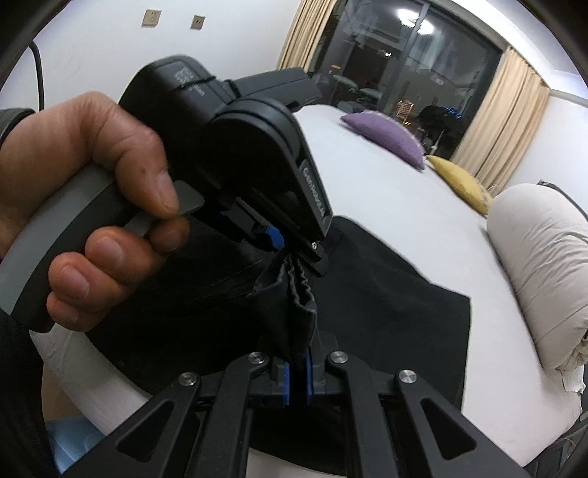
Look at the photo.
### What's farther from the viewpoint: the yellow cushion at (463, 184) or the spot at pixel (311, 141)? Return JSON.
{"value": "yellow cushion at (463, 184)"}

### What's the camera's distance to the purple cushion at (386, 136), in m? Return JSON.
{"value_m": 0.797}

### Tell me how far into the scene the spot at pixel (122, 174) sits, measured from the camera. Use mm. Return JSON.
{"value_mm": 64}

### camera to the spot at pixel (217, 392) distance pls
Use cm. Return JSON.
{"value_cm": 6.3}

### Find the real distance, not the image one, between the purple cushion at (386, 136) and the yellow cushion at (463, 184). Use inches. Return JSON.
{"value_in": 18.7}

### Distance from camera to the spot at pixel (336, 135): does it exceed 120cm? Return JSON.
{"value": false}

